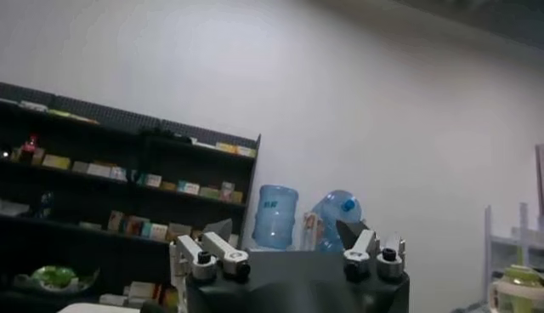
In the comparison between the surface at 328,160 and the surface at 416,48, the closer to the camera is the surface at 328,160.
From the lens, the surface at 445,114 is about 8.4 feet away.
The surface at 104,103 lies at roughly 6.5 feet from the camera.
The depth of the surface at 103,31 is 6.8 feet.
